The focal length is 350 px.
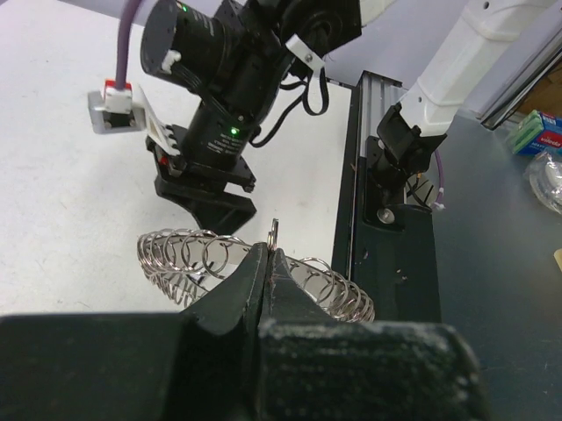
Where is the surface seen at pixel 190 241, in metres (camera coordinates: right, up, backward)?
(-0.047, -0.014, -0.181)

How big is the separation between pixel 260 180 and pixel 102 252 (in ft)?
0.826

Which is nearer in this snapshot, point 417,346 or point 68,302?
point 417,346

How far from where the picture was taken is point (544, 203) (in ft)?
2.130

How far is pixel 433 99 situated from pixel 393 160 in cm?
11.9

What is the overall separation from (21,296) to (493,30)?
2.030 feet

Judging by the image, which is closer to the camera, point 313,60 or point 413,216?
point 313,60

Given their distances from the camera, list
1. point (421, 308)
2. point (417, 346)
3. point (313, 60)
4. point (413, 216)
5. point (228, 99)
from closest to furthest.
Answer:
1. point (417, 346)
2. point (313, 60)
3. point (228, 99)
4. point (421, 308)
5. point (413, 216)

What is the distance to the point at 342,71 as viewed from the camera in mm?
785

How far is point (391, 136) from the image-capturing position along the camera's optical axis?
1.722 feet

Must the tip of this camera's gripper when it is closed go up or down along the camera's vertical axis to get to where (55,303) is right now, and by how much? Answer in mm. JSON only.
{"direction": "down", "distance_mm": 86}

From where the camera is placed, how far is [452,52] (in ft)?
1.367

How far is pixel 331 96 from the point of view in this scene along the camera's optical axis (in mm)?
720

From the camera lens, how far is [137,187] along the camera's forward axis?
504 mm

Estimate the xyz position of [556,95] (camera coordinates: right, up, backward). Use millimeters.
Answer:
(658, 283, -810)

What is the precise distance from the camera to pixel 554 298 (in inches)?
21.71

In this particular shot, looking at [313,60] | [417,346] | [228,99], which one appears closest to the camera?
[417,346]

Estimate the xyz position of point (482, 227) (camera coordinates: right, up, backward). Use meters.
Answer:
(0.357, -0.023, -0.602)

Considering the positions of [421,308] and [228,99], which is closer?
[228,99]

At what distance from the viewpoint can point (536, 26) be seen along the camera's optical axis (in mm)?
624

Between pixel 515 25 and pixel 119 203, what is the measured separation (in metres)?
0.535

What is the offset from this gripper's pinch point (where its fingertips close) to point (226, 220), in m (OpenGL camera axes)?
(-0.048, 0.011, -0.204)

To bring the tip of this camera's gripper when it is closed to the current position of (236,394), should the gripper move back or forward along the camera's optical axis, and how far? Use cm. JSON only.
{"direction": "back", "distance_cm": 8.6}

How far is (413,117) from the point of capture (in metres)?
0.474

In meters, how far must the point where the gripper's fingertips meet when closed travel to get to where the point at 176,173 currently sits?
0.183

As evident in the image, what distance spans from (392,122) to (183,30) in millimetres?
376

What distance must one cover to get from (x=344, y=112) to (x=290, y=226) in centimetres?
30.8
